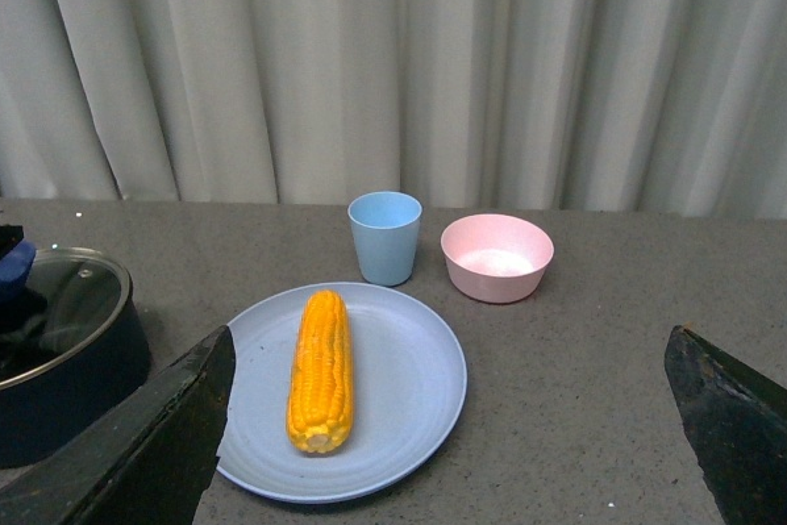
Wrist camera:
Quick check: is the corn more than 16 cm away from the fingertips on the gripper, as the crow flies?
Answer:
yes
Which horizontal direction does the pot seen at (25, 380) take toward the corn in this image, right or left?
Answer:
right
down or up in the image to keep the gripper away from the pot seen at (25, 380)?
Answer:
up
